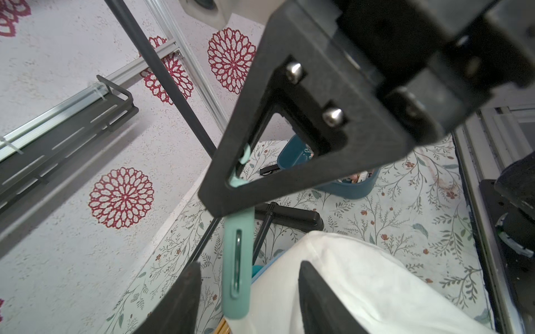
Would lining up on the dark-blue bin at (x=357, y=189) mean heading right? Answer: Yes
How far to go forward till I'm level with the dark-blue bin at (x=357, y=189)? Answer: 267 mm from the fingertips.
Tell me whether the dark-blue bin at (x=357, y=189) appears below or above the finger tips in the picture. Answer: In the picture, the dark-blue bin at (x=357, y=189) is above the finger tips.
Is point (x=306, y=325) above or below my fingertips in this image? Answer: In the image, point (x=306, y=325) is below the fingertips.
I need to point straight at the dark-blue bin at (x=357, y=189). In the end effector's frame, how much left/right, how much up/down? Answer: The gripper should go 217 mm to the right and 132 mm down.
